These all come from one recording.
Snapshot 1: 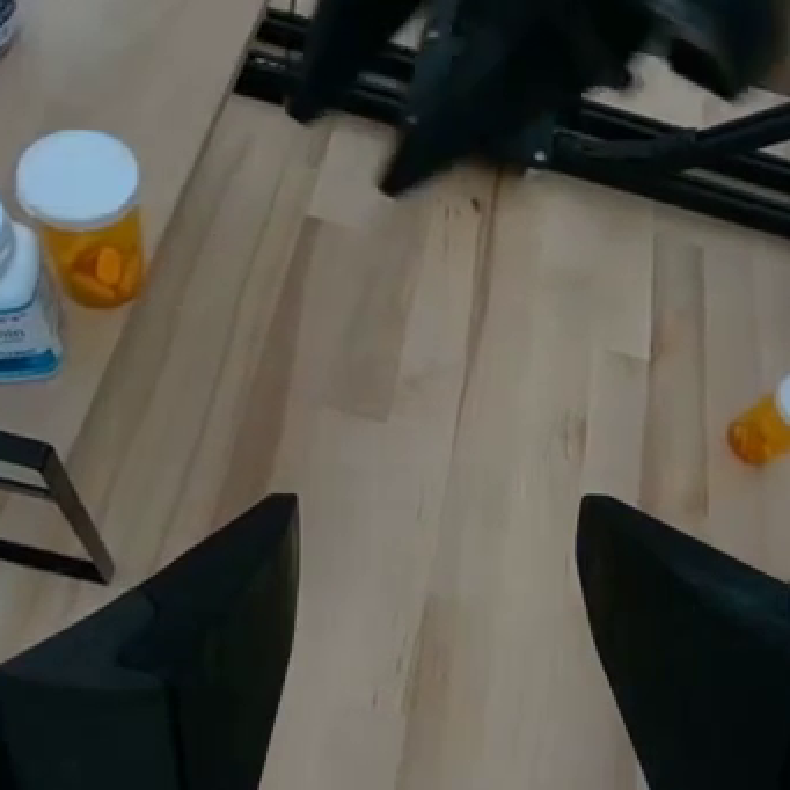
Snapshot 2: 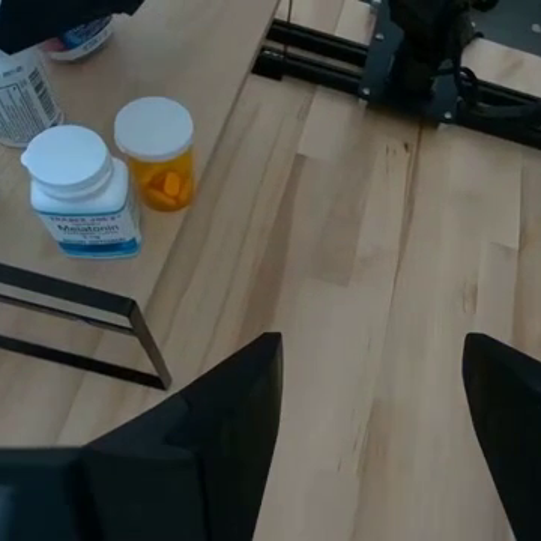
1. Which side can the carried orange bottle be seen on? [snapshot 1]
left
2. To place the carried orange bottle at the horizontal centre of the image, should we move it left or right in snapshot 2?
right
